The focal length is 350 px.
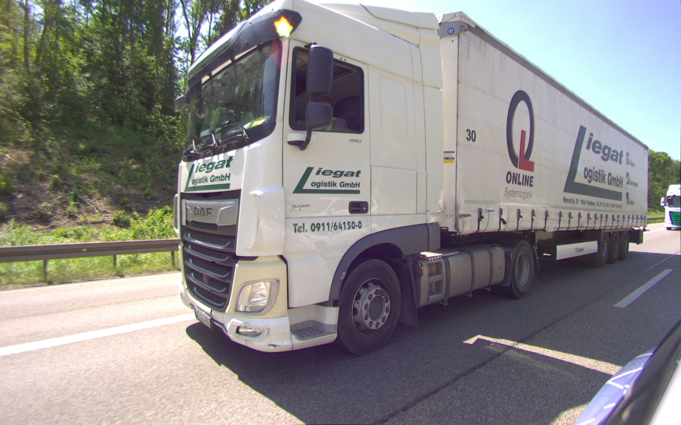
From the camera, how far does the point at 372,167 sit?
364 centimetres

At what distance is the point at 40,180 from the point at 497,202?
23.2 m

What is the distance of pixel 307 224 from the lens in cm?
309

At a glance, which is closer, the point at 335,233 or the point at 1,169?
the point at 335,233

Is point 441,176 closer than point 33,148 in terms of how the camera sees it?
Yes

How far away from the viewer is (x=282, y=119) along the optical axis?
330 cm

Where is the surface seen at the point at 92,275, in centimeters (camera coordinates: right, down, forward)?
(-556, 147, 803)

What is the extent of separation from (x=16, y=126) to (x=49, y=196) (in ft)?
29.5

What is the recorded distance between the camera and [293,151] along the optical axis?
3.10 m

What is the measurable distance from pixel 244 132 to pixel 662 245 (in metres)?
20.1

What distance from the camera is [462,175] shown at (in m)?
4.77

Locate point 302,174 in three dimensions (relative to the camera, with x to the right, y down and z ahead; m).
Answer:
(-0.30, -0.29, 3.09)

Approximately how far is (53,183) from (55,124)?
39.0 feet

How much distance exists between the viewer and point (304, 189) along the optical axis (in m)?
3.10

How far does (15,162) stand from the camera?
20.1 m

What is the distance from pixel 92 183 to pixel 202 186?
20.1 metres

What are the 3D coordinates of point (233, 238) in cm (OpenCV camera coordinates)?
(-114, 32, 389)

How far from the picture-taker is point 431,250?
4415 mm

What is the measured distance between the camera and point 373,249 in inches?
181

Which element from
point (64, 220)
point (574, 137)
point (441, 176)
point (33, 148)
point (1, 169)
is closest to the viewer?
point (441, 176)

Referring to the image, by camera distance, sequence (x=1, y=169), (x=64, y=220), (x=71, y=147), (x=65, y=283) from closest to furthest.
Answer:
(x=65, y=283) < (x=64, y=220) < (x=1, y=169) < (x=71, y=147)

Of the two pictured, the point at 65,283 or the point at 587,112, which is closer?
the point at 65,283

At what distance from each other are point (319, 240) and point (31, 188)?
2132cm
